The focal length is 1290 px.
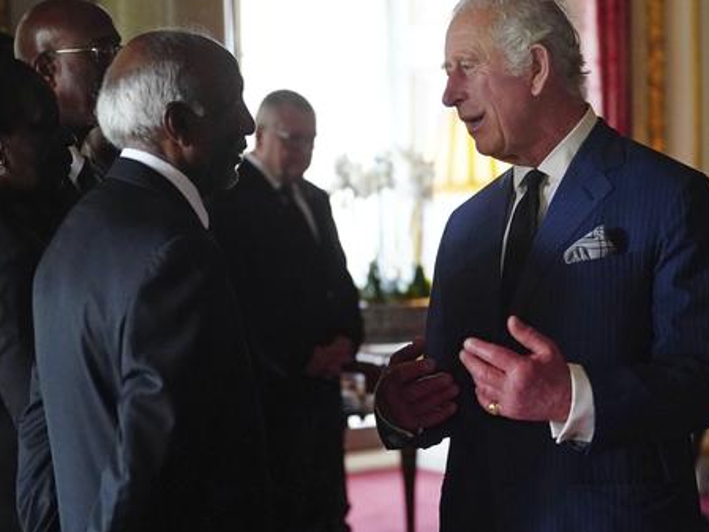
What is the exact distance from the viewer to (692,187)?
214cm

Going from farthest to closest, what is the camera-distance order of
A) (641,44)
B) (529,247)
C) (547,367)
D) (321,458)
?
(641,44) > (321,458) > (529,247) > (547,367)

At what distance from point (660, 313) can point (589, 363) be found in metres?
0.15

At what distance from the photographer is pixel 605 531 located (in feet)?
6.98

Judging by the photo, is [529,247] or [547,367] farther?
[529,247]

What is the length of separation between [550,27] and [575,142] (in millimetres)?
211

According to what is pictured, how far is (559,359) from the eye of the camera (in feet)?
6.48

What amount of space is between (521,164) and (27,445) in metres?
1.03

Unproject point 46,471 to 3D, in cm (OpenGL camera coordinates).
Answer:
(-55, -36, -229)

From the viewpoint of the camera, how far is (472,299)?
2350 mm

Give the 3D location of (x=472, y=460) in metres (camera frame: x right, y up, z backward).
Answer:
(0.21, -0.35, -2.32)

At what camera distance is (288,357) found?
4.78 metres

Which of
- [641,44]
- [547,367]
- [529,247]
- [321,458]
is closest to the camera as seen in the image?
[547,367]

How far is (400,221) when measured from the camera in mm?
8520

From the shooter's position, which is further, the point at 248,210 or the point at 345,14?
the point at 345,14

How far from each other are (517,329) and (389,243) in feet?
21.5

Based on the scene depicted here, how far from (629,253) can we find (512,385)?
352 millimetres

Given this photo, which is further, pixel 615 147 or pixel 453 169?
pixel 453 169

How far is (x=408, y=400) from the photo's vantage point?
229cm

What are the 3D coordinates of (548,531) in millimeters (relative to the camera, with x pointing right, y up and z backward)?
(327, -447, -2169)

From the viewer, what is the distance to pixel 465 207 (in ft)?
8.22

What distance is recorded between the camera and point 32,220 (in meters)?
2.64

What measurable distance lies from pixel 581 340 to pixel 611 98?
18.1 ft
